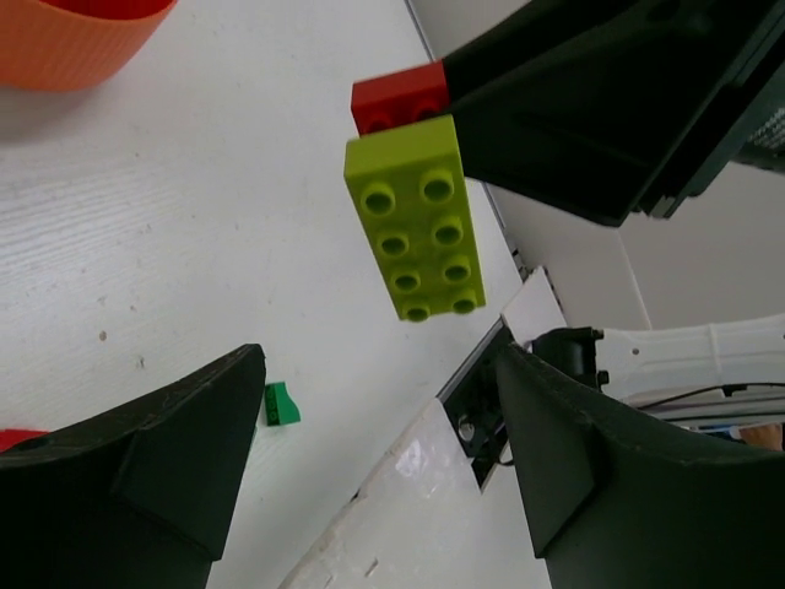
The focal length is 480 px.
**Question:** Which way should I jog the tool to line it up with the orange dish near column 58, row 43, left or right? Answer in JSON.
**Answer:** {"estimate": "left"}

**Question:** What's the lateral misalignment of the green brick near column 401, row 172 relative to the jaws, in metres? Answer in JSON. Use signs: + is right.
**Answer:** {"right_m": 0.007}

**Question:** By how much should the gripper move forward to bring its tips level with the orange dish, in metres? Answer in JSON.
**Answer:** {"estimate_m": 0.162}

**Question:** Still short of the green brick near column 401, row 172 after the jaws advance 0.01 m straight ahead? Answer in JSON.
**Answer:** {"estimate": true}

